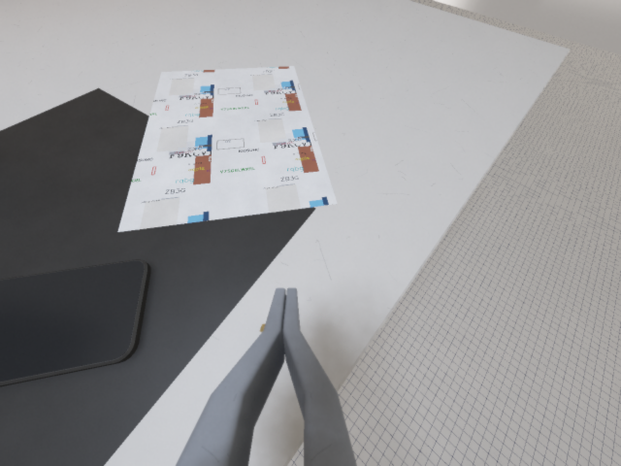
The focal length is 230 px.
Question: Please compare the phone at 71,319 and the spot at pixel 385,205 and say which is nearer to the camera.
Answer: The phone at 71,319

Question: How far from the camera would you say the spot at pixel 383,81 is?
Answer: 37.5 cm

Question: I'd like to know the distance between the spot at pixel 385,205 and the phone at 71,319.
Answer: 27.8 cm

Question: What's the straight distance from the spot at pixel 396,60 over to the spot at pixel 420,413?
Answer: 100.0 cm

Question: Tell me if the spot at pixel 493,139 is nearer to the camera than 20 cm. Return a boolean.
Answer: False

Question: What's the camera's distance to the spot at pixel 424,131?
Answer: 31.0 cm

Question: depth of the spot at pixel 396,60
Answer: 41.5 cm

Question: Tell me the distance from the viewpoint to the spot at pixel 420,413.
Answer: 76.6 cm

